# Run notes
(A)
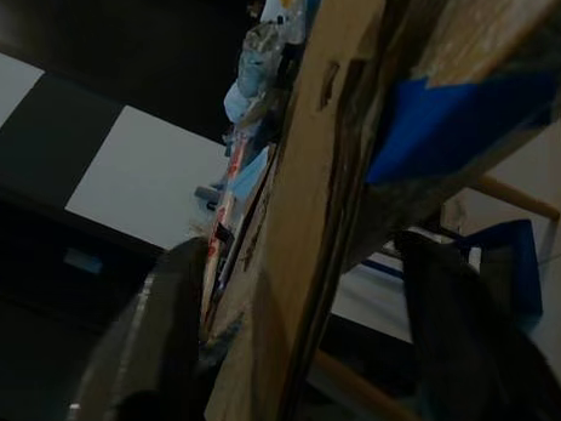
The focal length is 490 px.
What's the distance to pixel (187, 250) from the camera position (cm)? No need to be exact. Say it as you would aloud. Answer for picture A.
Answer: Nine centimetres.
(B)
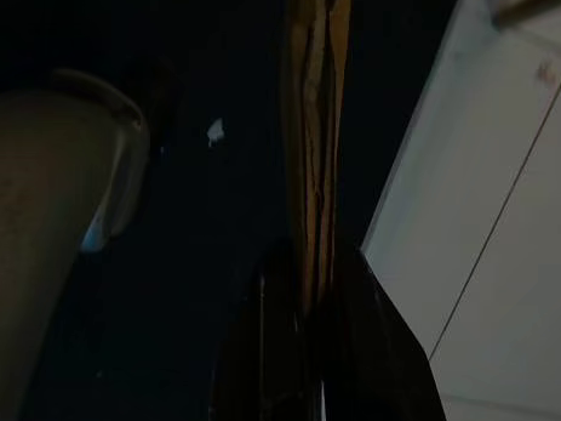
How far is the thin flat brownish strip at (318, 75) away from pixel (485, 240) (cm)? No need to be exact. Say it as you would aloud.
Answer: Seventy-three centimetres.
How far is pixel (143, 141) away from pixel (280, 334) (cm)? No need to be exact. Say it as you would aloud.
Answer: Twenty-two centimetres.
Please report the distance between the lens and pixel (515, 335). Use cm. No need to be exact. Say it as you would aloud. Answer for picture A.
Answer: Eight centimetres.
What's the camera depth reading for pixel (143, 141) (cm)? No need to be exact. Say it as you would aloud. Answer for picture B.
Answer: Twenty-seven centimetres.
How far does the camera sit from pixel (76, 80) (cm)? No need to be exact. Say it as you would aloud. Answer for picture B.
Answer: Twenty-three centimetres.
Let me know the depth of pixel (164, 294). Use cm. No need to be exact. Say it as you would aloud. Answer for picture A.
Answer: Eight centimetres.
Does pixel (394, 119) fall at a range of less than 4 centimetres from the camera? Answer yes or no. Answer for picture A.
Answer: No.
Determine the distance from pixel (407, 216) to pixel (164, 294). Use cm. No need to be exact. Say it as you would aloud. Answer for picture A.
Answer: Five centimetres.
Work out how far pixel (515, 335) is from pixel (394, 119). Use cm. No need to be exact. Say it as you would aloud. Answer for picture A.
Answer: Four centimetres.
